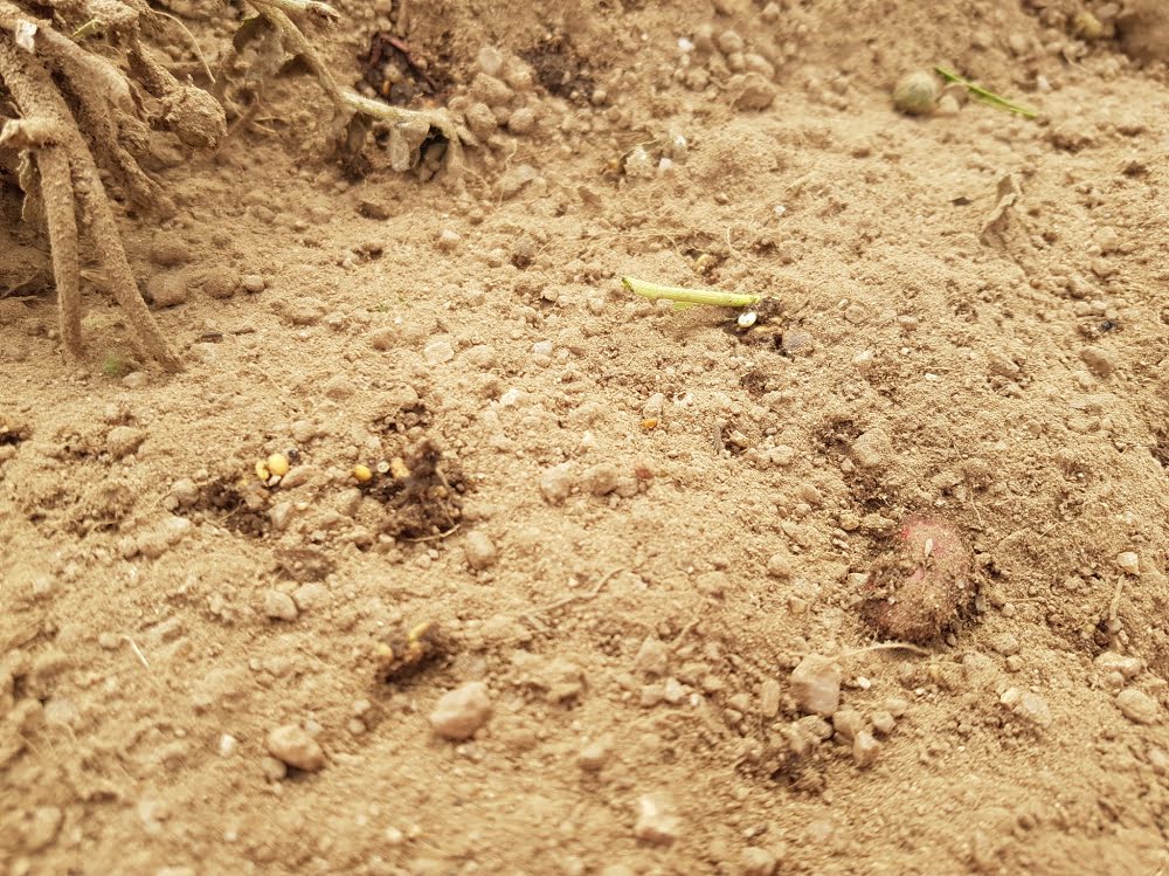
(1) How wide does the green sprout near x=689, y=295 measure, in millimeters?
Solution: Measured across, the green sprout near x=689, y=295 comes to 8 millimeters.
(2) How wide does the pink skinned potato near x=920, y=581 measure, in millimeters?
Solution: Measured across, the pink skinned potato near x=920, y=581 comes to 37 millimeters.
(3) When you look at this picture and think about how far things are from the camera, which would you say is nearer, the green sprout near x=689, y=295 or the green shoot on soil near x=984, y=94?
Solution: Looking at the green sprout near x=689, y=295 and the green shoot on soil near x=984, y=94, what sits nearer the lens is the green sprout.
(4) Figure out the length of the green sprout near x=689, y=295. Use millimeters.
Solution: Measured end to end, the green sprout near x=689, y=295 is approximately 63 millimeters.
(5) From this vantage point, how far off is the pink skinned potato near x=920, y=581, in millimeters?
Solution: The distance from the camera to the pink skinned potato near x=920, y=581 comes out to 449 millimeters.
